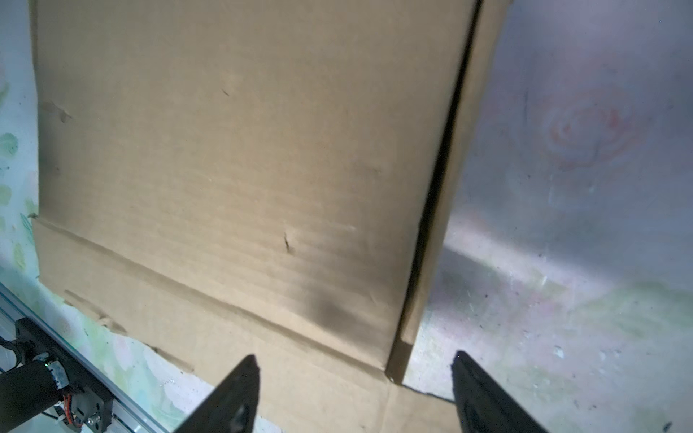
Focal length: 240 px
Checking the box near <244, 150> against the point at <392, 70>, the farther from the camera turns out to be the box near <244, 150>.
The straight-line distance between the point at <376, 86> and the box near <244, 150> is 0.068 m.
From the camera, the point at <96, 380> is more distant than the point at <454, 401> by 0.153 m.
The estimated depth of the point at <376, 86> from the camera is 0.091 m.
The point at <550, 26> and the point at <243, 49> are 0.148 m apart.
